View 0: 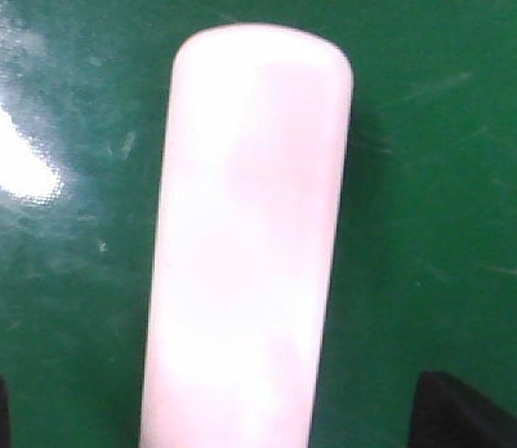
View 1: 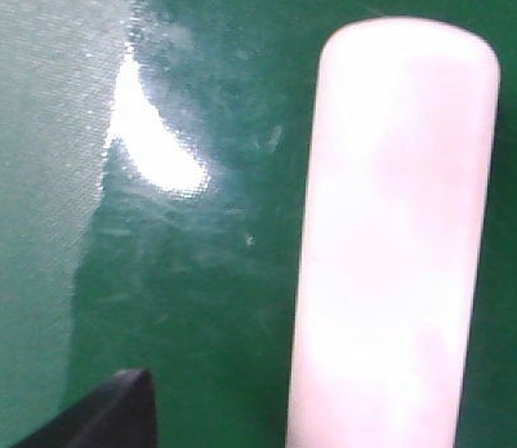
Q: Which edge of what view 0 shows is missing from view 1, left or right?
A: right
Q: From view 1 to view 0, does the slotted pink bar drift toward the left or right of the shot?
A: left
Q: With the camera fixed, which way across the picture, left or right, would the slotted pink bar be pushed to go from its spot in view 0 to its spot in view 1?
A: right
